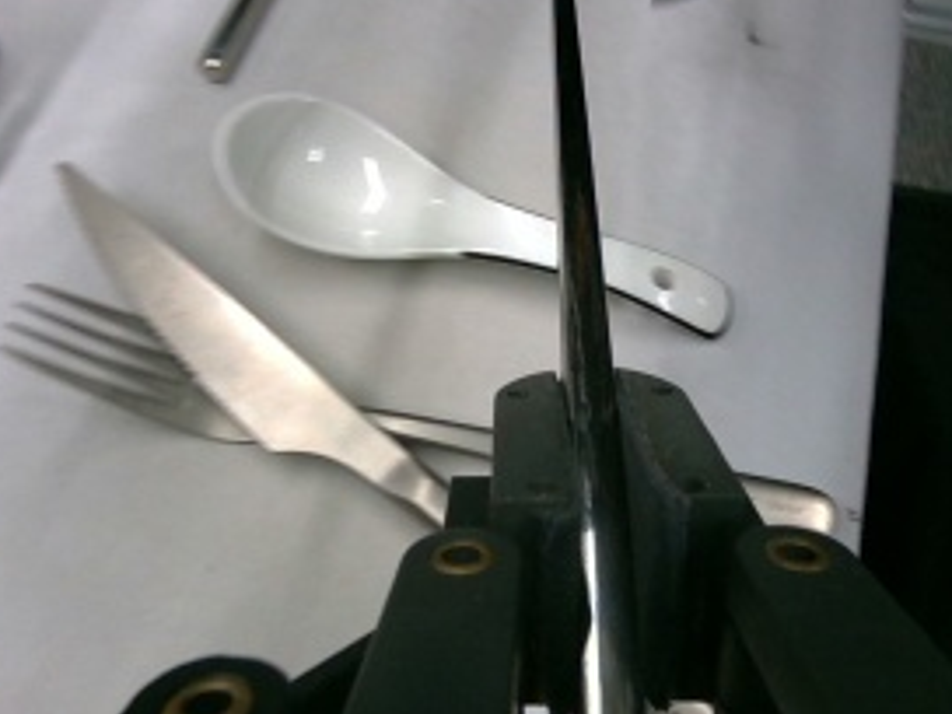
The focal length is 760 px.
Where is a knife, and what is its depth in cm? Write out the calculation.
Pixel: (288, 407)
Edge pixels: (211, 390), (264, 330)
Apparent span = sqrt((264 - 211)^2 + (390 - 330)^2) = 80 px
Physical span ≈ 1.9 cm
Distance from the camera = focal length * physical span / apparent span = 760 * 1.9 / 80 = 18.1 cm
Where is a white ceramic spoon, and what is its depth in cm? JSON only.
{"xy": [327, 180], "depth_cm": 19.5}
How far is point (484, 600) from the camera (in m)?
0.07
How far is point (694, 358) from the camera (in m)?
0.19
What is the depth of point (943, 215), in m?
0.35
